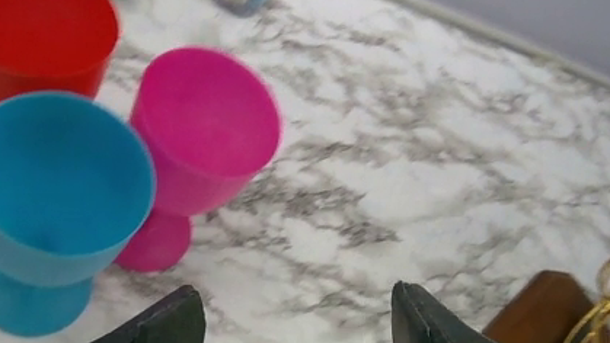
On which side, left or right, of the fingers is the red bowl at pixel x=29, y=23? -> left
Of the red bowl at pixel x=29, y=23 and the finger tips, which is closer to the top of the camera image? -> the red bowl at pixel x=29, y=23
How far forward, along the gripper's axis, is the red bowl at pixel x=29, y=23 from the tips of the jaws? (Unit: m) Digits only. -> 0.205
